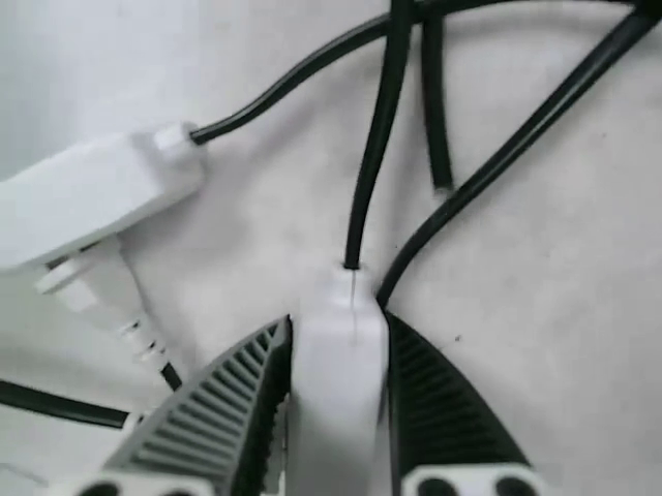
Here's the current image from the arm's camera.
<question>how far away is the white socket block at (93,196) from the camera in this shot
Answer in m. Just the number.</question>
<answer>0.096</answer>
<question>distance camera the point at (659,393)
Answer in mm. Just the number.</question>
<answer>105</answer>
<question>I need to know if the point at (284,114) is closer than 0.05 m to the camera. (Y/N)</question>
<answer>N</answer>
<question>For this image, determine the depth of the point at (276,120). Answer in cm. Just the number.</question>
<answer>9.8</answer>
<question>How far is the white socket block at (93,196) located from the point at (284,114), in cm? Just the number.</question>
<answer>4.3</answer>
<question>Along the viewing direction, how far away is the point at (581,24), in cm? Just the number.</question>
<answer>8.2</answer>
